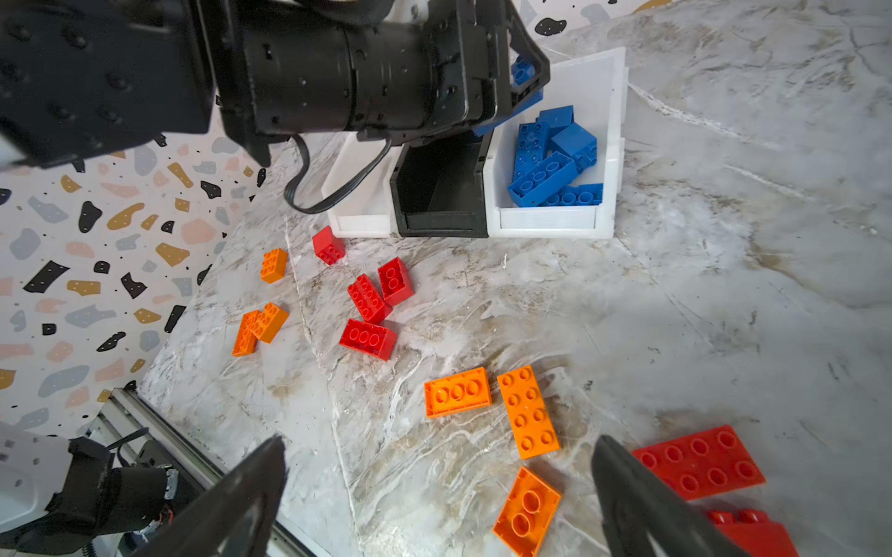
1. Up or down in the image to point at the white bin at pixel (590, 80)?
[A] up
[B] down
[A]
2. Up or down in the image to point at the red lego at pixel (704, 465)?
[A] down
[B] up
[A]
3. depth of the orange plate at pixel (456, 393)
[A] 11.8 inches
[B] 7.0 inches
[A]
4. lateral offset of the red lego at pixel (704, 465) from the gripper fingers?
[A] right by 6.8 inches
[B] left by 6.8 inches
[A]
